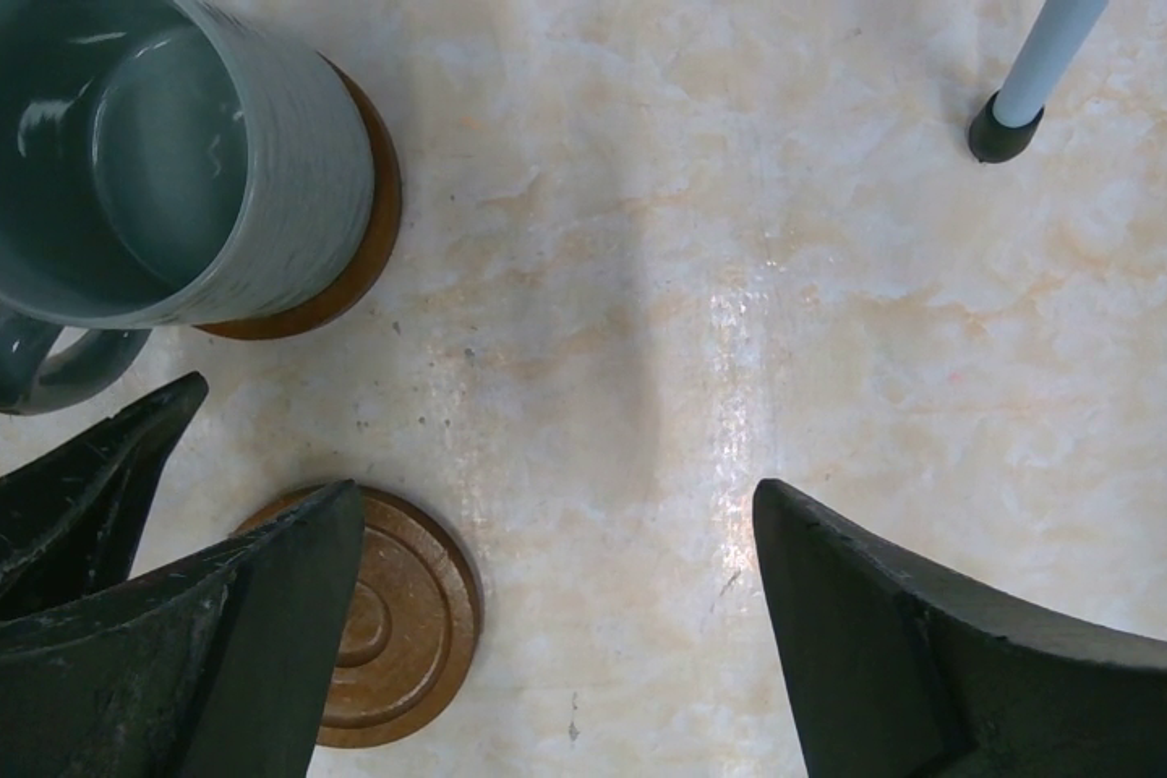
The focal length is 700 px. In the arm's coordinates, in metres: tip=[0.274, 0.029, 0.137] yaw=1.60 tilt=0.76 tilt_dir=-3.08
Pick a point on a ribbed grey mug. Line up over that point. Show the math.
Ribbed grey mug: at (133, 166)
Going straight down, the gripper lands at: (574, 411)
Gap right in the image ≈ -0.153 m
Gap up in the image ≈ 0.089 m
Image right, in the arm's axes = (cos(yaw), sin(yaw)) = (cos(1.60), sin(1.60)) = (-0.029, 1.000)
Image up, in the arm's axes = (-sin(yaw), cos(yaw)) = (-1.000, -0.029)
Move = gap right · image right + gap up · image up = -0.153 · (-0.029, 1.000) + 0.089 · (-1.000, -0.029) = (-0.085, -0.156) m
New position = tip + move = (0.274, 0.029) + (-0.085, -0.156) = (0.189, -0.127) m
Distance to move = √((-0.085)² + (-0.156)²) = 0.178 m
Lined up already (within 0.02 m)? 0.178 ≥ 0.02, so no
